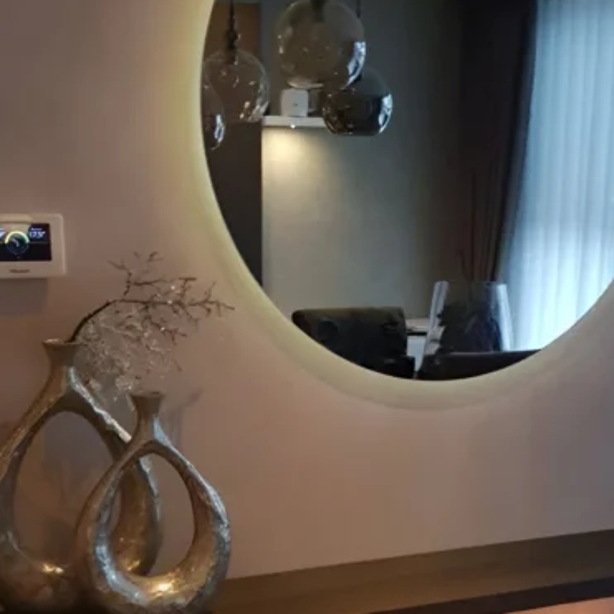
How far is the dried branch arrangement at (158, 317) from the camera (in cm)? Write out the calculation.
Edges: (86, 384), (196, 276)
Physical size ≈ 19.6 cm
Size in pixels = √((196 - 86)² + (384 - 276)²) = 154 px
Focal length ≈ 1290 px
Depth = focal length × physical size / size in pixels = 1290 × 19.6 / 154 = 164.2 cm
